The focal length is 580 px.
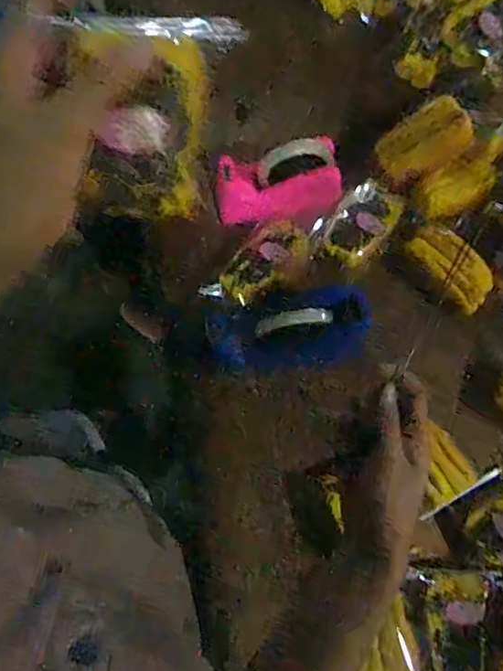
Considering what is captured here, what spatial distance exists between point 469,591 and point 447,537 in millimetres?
55

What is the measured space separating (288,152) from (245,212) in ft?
0.284

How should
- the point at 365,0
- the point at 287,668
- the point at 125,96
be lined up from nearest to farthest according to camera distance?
the point at 125,96
the point at 287,668
the point at 365,0

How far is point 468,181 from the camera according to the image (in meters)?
0.689

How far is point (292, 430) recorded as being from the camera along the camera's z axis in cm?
65.5

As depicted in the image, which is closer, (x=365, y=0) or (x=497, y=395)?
(x=497, y=395)

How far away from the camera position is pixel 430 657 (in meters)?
0.602

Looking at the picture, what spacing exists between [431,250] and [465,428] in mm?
216

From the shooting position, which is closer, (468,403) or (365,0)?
(468,403)

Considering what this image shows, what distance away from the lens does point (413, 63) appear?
749mm

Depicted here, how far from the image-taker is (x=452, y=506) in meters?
0.636

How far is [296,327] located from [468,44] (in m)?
0.421

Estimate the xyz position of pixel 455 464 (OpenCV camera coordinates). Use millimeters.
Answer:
(224, 142, 639)

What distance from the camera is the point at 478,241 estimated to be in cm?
68.0

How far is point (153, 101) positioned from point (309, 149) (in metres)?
0.383

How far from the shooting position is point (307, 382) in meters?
0.653

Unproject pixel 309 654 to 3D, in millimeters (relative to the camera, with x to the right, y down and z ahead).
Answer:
(61, 332, 602)

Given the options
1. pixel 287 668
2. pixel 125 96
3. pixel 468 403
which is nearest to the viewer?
pixel 125 96

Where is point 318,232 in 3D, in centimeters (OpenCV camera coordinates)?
(8.1, -12.3, 69.5)

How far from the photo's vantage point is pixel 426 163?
693 mm

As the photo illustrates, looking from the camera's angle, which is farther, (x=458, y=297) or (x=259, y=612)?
(x=458, y=297)

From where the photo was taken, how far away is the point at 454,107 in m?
0.676

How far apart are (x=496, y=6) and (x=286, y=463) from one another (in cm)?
61.3
